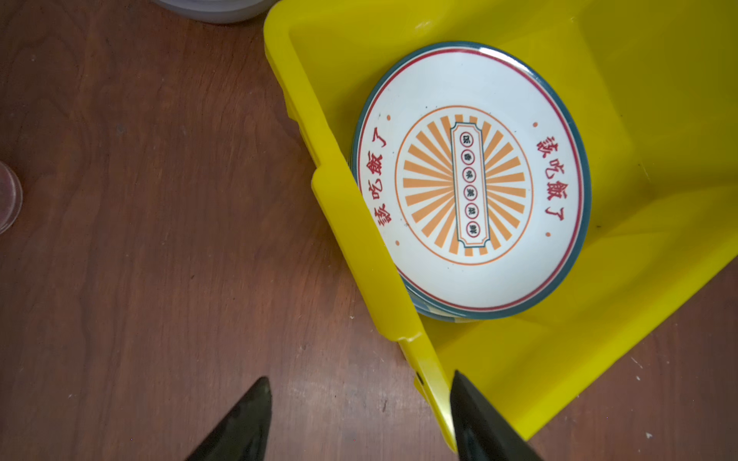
hmm, the white printed plate at (470, 168)... left of my hand or right? right
Along the tool's pointing axis, how far past the tip is the yellow plastic bin at (636, 61)? roughly 0.259 m
If the gripper moves 0.1 m in the direction it points, is it still short of the white printed plate at (470, 168), or not? yes
how far left right up down to get on the yellow plastic bin at (636, 61) right 0.294 m and up 0.123 m
